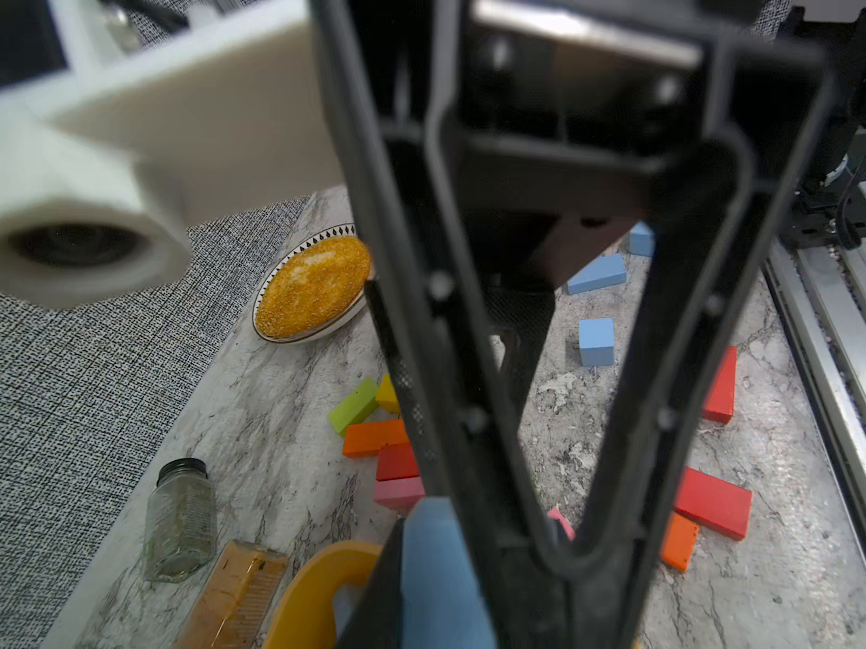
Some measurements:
The way the red block at (713, 501) must go, vertically in the frame, to land at the blue block at (594, 330) is up.
The sideways direction that takes the gripper away from the red block at (713, 501) is left.
Best lateral move for the gripper to clear the blue block at (594, 330): left.
